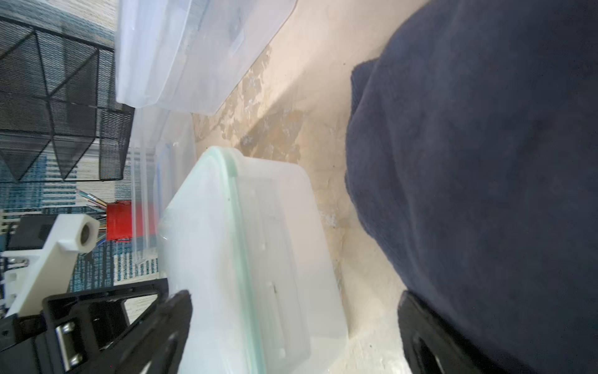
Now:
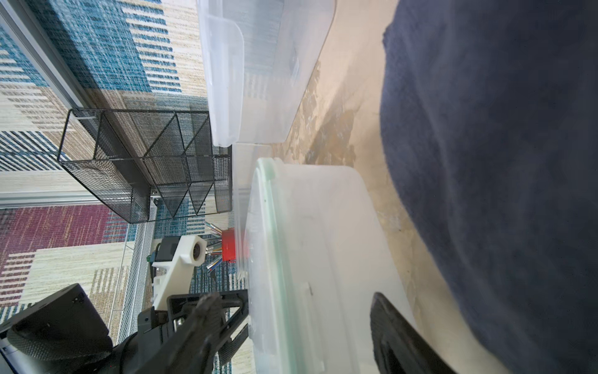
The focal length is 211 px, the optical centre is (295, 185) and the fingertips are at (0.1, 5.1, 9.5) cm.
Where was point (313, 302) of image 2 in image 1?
[277, 299]
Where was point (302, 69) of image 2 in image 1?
[247, 45]
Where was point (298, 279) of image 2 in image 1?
[263, 279]
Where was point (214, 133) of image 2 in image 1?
[121, 87]
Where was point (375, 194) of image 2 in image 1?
[317, 194]
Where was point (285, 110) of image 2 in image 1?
[216, 80]
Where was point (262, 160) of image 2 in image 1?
[220, 151]
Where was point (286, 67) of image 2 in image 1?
[224, 31]
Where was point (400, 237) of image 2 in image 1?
[334, 233]
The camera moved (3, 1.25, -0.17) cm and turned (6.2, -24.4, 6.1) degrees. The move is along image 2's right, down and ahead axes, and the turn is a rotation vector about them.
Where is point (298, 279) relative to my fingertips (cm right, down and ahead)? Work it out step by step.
In image 1: (263, 279)
Lens distortion: small
With the camera's turn undone = (263, 279) rotated by (-6.2, 24.4, -6.1) degrees = (368, 311)
Disparity in x = 368 - 298 = 70 px
Pixels from centre = 368 - 295 = 73 px
Depth = (focal length * move right - pixels from centre * move ahead) / disparity = (211 * 3 - 73 * (-0.17)) / 70 = (633 - (-12.41)) / 70 = 645.41 / 70 = 9.2 cm
Right of the camera ~ 0.1 cm
Down from the camera ~ 3.8 cm
Offset = (right, down, depth) - fingertips = (0.1, 3.8, 9.2) - (0.1, 5.1, 9.5) = (0.0, -1.3, -0.3) cm
Would closing now pinch that exact spot? maybe
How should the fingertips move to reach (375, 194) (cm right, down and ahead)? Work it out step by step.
In image 1: (317, 194)
Lens distortion: small
With the camera's turn undone = (317, 194) rotated by (-6.2, 24.4, -6.1) degrees = (422, 212)
Disparity in x = 422 - 375 = 47 px
Pixels from centre = 422 - 295 = 127 px
Depth = (focal length * move right - pixels from centre * move ahead) / disparity = (211 * 3 - 127 * (-0.17)) / 47 = (633 - (-21.59)) / 47 = 654.59 / 47 = 13.9 cm
Right of the camera = (x - centre x) * depth / focal length = (375 - 295) * 13.9 / 211 = 5.3 cm
Down from the camera = (y - centre y) * depth / focal length = (194 - 185) * 13.9 / 211 = 0.6 cm
Offset = (right, down, depth) - fingertips = (5.3, 0.6, 13.9) - (0.1, 5.1, 9.5) = (5.2, -4.5, 4.4) cm
Would closing now pinch that exact spot? no
